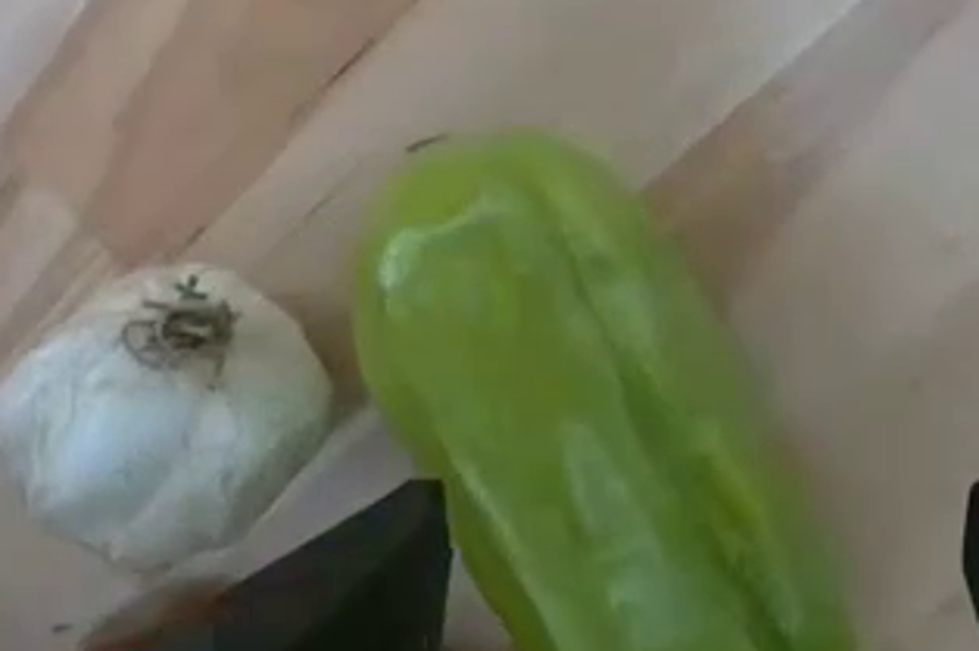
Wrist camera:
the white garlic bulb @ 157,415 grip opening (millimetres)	43
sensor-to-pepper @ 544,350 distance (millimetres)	128
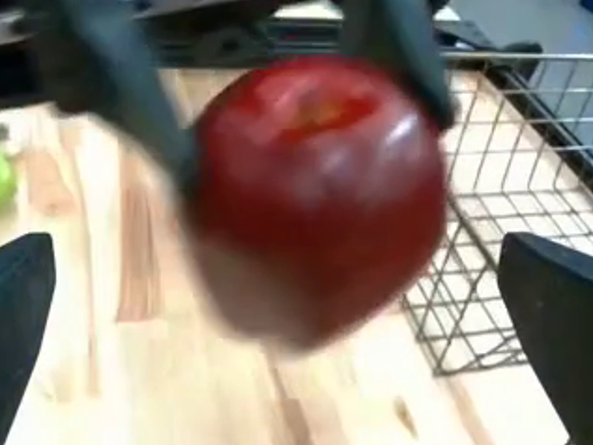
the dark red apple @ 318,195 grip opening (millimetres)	63
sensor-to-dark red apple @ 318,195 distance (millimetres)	138
